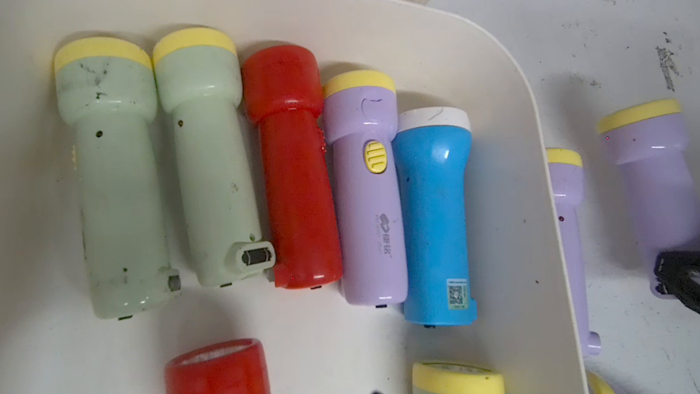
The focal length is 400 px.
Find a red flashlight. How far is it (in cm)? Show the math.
Position in the image: (281, 69)
Endpoints: (276, 46), (310, 287)
Size in the image = √((310 − 276)² + (287 − 46)²) = 243 px
Physical size ≈ 12.0 cm
Depth = focal length × physical size ÷ size in the image = 400 × 12.0 ÷ 243 = 19.8 cm
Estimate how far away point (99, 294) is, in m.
0.171
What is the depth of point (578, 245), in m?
0.249
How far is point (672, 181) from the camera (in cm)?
25.1
